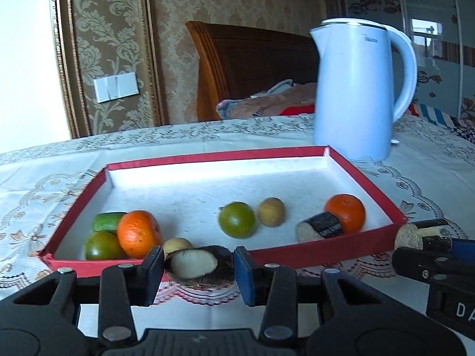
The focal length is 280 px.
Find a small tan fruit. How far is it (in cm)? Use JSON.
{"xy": [271, 209], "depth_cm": 25.1}
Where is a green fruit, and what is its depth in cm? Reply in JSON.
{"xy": [237, 221], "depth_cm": 24.0}
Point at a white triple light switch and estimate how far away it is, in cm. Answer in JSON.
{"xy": [114, 86], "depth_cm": 94.8}
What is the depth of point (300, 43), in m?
1.797
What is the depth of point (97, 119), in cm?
94.4
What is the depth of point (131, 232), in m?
0.220
